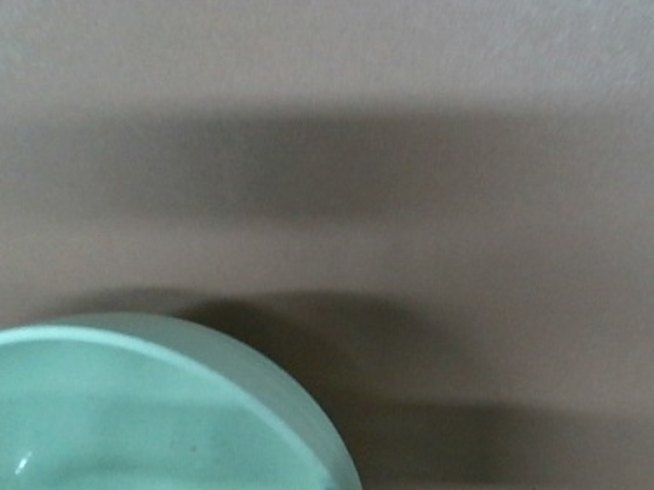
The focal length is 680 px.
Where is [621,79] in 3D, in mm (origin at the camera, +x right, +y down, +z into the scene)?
(74, -42, 163)

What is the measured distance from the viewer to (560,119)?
0.169m

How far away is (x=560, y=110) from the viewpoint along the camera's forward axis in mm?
168

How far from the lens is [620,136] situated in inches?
6.55

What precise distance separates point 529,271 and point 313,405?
2.70 inches

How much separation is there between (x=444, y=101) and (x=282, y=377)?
0.275 ft

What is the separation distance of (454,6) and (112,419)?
15.9 centimetres

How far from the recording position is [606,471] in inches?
7.42

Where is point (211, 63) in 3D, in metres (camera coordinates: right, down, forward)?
(-0.030, -0.049, 0.187)

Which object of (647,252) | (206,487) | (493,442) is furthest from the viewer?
(206,487)

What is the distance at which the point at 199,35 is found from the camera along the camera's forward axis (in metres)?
0.186

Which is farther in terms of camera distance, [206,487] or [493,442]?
[206,487]

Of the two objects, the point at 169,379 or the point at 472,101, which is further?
the point at 169,379

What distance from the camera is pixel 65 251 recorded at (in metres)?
0.211

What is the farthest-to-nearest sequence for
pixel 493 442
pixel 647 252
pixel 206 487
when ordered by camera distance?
pixel 206 487, pixel 493 442, pixel 647 252

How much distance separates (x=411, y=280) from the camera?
188 mm

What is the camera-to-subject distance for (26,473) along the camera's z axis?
21.8 centimetres

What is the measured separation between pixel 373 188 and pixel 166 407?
0.310 feet

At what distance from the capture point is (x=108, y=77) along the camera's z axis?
19.5 cm

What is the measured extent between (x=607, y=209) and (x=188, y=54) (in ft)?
0.392

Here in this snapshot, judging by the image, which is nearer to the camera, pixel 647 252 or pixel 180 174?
pixel 647 252

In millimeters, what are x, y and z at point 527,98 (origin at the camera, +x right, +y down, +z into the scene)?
(52, -38, 170)

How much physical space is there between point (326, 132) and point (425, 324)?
6.0 cm
